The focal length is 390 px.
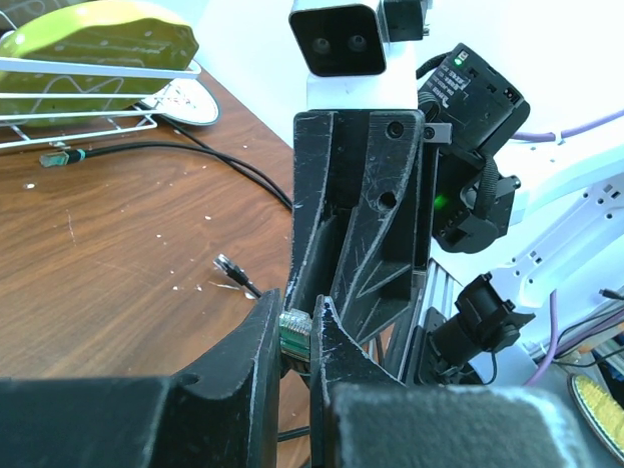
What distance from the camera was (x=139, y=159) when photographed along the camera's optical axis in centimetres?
48.3

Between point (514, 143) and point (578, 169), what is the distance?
0.06 m

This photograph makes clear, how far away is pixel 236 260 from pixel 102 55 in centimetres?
24.2

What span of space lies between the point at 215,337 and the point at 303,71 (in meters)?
0.63

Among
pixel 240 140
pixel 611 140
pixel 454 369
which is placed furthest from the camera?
pixel 240 140

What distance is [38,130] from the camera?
399 mm

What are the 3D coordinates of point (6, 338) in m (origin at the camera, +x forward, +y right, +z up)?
(0.264, -0.206, -0.071)

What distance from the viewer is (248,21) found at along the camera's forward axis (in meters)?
0.82

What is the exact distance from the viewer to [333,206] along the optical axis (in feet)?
0.65

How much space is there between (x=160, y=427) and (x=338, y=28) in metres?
0.18

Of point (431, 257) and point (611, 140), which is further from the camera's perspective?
point (431, 257)

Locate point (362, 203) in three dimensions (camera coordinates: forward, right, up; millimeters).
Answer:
(176, 23, 14)

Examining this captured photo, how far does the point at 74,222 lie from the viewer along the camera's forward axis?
14.22 inches

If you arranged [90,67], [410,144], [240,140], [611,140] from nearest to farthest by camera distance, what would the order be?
[410,144] → [611,140] → [90,67] → [240,140]

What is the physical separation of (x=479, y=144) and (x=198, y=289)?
0.949 feet

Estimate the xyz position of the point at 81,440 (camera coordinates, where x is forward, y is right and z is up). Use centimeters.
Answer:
(3.1, -1.8, -1.6)

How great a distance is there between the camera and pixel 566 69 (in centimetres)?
64.3

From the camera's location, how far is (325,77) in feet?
0.68

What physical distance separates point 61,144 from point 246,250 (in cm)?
23.0

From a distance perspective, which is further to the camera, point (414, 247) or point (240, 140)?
point (240, 140)

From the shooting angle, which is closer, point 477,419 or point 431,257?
point 477,419

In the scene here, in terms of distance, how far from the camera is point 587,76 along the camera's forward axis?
63.6 centimetres

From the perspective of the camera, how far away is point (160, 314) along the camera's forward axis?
1.146ft
